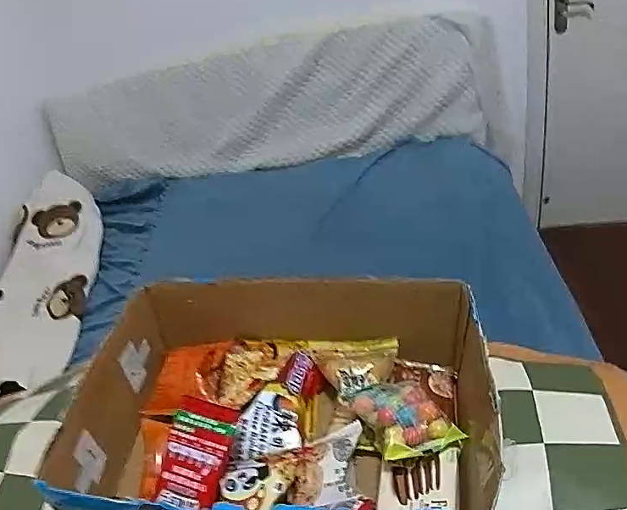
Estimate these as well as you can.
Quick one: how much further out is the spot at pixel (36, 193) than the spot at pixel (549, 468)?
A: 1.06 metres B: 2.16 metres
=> A
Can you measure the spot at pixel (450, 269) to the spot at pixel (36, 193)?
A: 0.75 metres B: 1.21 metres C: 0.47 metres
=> B
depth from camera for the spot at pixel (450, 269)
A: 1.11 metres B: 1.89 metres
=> A
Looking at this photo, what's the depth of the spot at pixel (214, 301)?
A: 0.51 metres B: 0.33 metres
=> A
